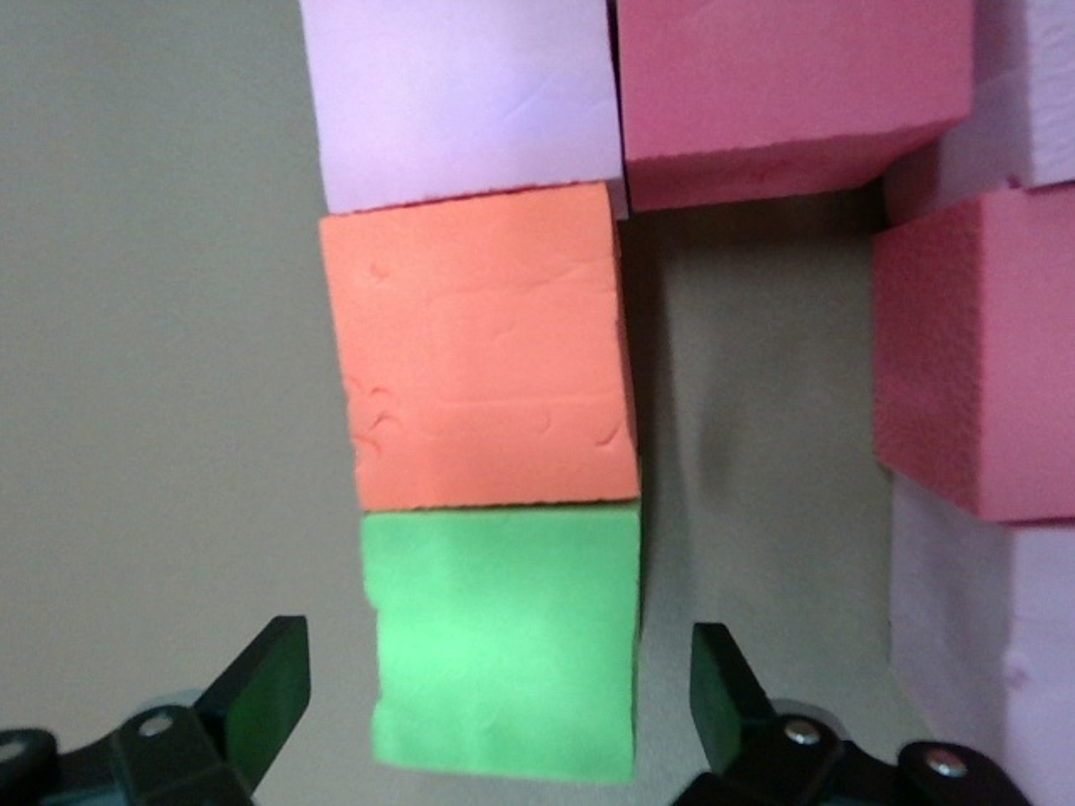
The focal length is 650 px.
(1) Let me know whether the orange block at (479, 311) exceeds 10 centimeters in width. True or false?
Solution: False
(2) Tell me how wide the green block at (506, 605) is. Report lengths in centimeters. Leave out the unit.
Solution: 5
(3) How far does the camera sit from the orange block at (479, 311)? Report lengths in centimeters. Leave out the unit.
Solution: 13
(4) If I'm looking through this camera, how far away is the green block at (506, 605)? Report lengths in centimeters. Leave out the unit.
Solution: 13
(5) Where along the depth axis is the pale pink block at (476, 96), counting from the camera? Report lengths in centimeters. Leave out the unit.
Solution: 12
